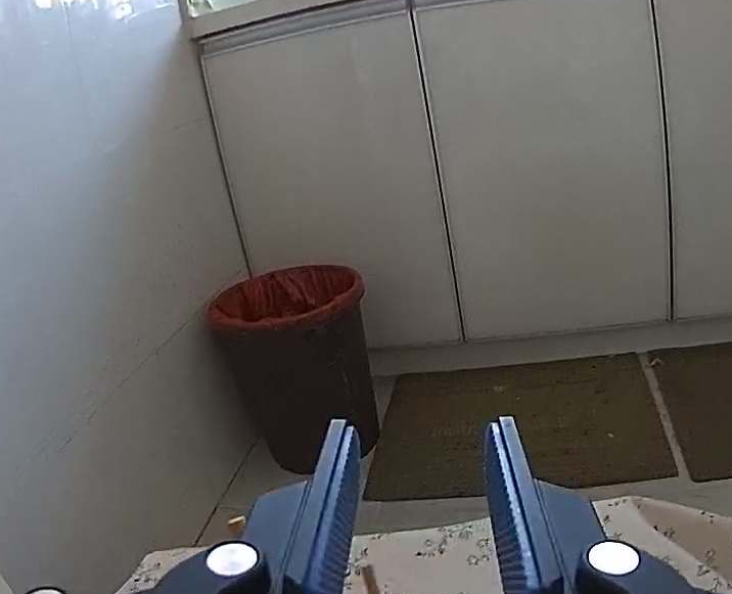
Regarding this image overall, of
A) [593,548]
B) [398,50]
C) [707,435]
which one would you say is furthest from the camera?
[398,50]

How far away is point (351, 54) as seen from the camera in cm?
102.6

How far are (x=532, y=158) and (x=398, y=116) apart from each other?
241 millimetres

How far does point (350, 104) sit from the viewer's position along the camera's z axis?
1063mm

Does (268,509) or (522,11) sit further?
(522,11)

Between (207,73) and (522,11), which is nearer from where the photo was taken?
(522,11)

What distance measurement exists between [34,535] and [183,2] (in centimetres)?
90.1

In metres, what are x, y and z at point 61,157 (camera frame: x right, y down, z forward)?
(-0.398, -0.177, 0.740)

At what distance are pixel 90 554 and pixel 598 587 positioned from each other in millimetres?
802

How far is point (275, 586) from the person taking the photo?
7.7cm

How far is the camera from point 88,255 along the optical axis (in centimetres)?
78.5

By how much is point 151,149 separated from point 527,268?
68.3cm

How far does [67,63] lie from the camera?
74.6 centimetres

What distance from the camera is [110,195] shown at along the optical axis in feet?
2.76

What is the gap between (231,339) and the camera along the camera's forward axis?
3.217ft

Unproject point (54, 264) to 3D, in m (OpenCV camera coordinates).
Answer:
(-0.391, -0.039, 0.723)

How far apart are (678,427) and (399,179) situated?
0.65m

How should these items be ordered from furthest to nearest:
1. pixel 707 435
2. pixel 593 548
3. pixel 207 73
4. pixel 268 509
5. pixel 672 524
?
pixel 207 73 → pixel 707 435 → pixel 672 524 → pixel 268 509 → pixel 593 548

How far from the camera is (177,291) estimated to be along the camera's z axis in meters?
0.99

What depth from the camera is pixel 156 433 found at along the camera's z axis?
897mm

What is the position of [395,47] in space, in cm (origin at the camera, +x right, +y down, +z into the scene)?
(4.4, -41.9, 100.4)

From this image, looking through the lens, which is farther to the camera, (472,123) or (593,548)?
(472,123)

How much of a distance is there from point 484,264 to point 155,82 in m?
0.66
